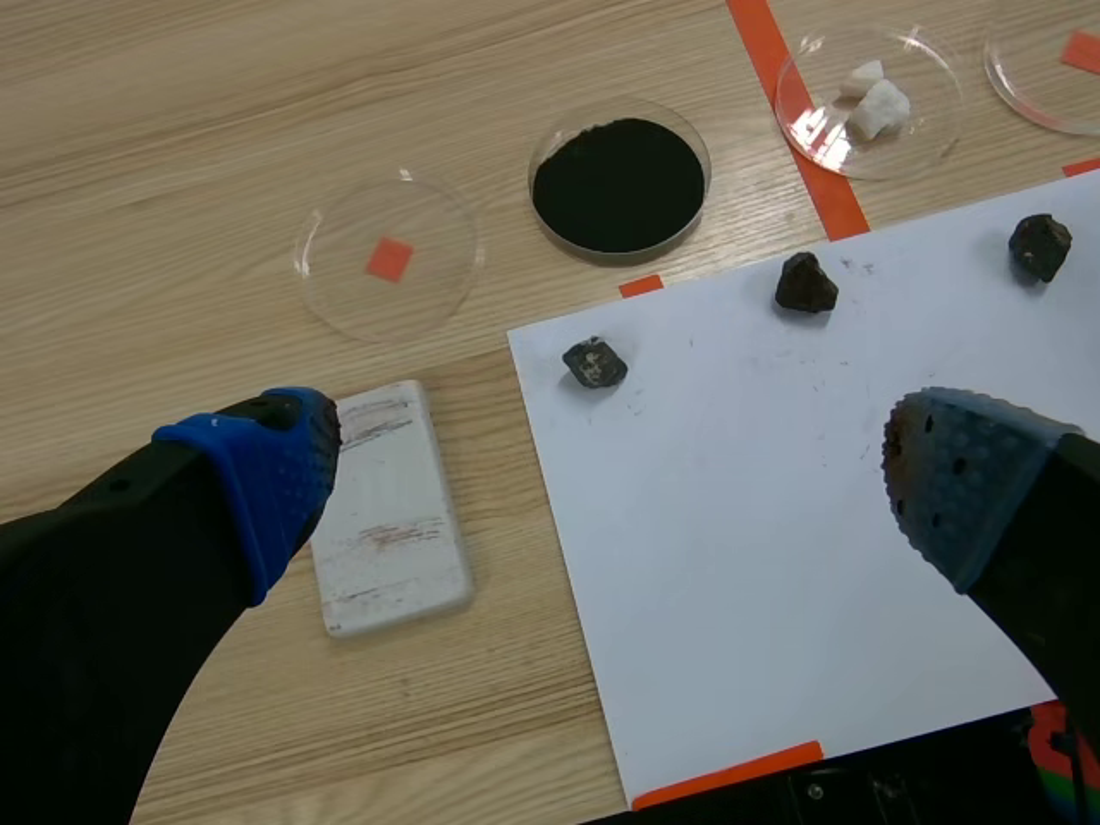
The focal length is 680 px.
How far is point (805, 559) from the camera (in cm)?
27.7
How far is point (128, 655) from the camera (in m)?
0.07
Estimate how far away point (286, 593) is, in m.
0.29
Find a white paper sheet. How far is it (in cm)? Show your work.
Location: (762, 611)
Edges: (819, 316), (925, 731)
Span in the image = √((925 - 819)² + (731 - 316)²) = 428 px
Real span ≈ 17.5 cm
Distance from the camera = focal length × real span / span in the image = 680 × 17.5 / 428 = 27.8 cm
